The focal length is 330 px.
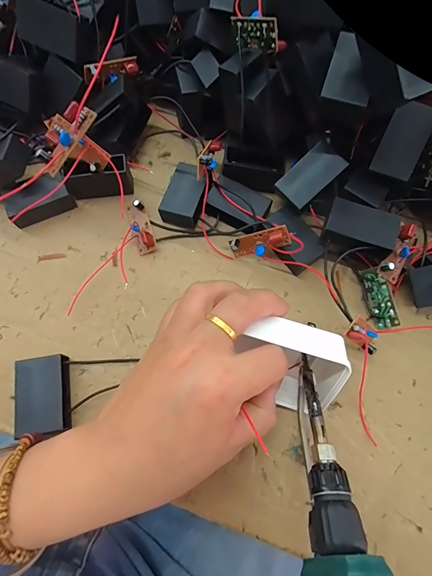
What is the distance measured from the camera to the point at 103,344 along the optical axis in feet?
0.761

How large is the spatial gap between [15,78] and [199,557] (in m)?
0.464

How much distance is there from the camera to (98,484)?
15.2 centimetres

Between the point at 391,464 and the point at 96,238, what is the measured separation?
0.865ft

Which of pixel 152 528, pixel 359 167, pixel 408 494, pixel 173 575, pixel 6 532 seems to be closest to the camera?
pixel 6 532

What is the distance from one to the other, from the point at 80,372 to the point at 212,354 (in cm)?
11.5

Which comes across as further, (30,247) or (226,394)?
(30,247)

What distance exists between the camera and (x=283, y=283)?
25.0 cm

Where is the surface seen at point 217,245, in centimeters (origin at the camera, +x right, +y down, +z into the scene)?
(0.1, -3.4, 25.9)

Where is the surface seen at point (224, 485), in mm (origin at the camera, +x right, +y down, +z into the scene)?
(5, 125, 205)

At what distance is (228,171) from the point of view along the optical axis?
0.261 m

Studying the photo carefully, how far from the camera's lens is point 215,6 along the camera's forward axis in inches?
8.68

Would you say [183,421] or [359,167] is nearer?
[183,421]

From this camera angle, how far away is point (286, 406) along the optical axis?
0.695ft

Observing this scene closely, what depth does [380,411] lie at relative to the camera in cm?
22.2

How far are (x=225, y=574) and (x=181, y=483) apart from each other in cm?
24.8

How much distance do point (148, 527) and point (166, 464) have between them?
11.04 inches

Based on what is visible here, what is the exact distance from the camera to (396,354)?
23.4 cm

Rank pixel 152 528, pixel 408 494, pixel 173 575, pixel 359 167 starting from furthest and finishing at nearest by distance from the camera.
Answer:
1. pixel 152 528
2. pixel 173 575
3. pixel 359 167
4. pixel 408 494

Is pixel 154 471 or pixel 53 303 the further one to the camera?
pixel 53 303

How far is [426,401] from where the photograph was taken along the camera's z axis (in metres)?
0.224

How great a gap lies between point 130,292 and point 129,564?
0.272 metres

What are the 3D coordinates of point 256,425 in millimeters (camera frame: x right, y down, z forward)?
(23, 76, 181)
